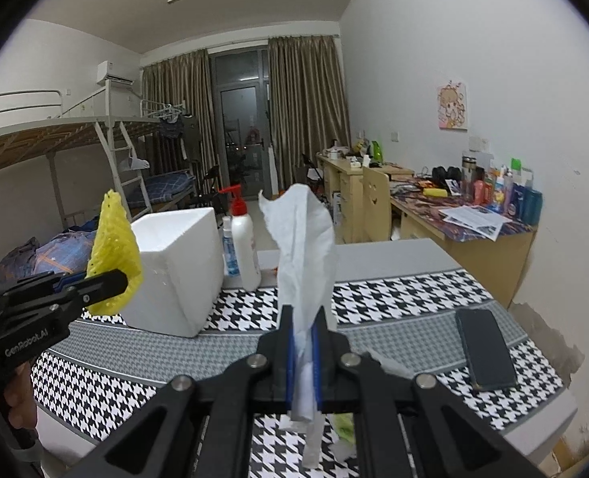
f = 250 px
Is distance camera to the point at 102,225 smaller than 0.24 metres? Yes
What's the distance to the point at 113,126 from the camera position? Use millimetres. Approx. 1571 millimetres
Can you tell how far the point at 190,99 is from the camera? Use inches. Approx. 124.8 inches
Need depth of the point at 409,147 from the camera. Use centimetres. Approx. 179.9 centimetres
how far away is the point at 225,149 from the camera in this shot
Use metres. Approx. 3.737 metres
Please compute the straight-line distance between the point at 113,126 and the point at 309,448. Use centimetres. Approx. 245.9 centimetres
